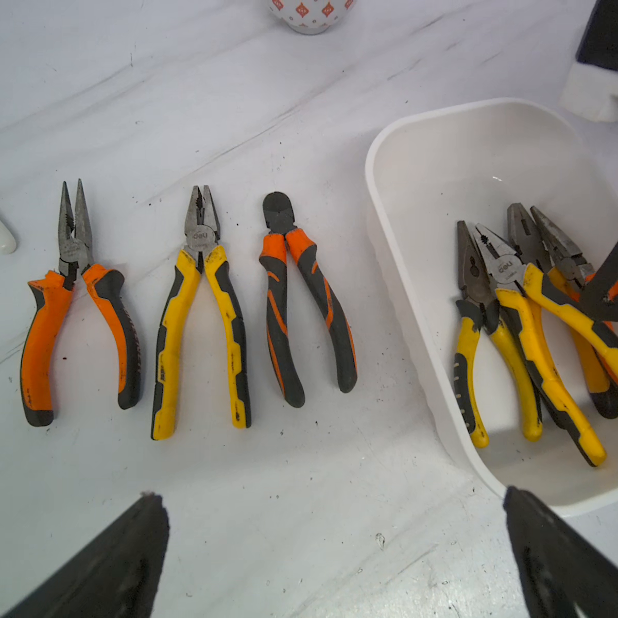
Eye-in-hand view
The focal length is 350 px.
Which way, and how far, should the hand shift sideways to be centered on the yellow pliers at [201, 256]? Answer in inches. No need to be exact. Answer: For the yellow pliers at [201, 256]: 4 in left.
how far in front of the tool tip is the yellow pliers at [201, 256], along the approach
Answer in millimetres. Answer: 182 mm or so.
